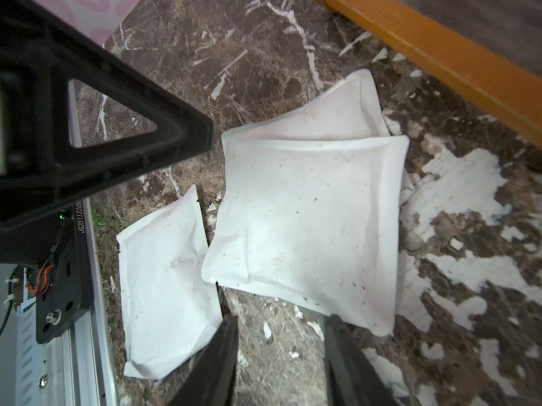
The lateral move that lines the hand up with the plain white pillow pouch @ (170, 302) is 7.9 centimetres left.
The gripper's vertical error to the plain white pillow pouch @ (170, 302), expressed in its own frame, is 5.5 centimetres down.
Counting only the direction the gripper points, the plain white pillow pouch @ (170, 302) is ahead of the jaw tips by 5.8 centimetres.
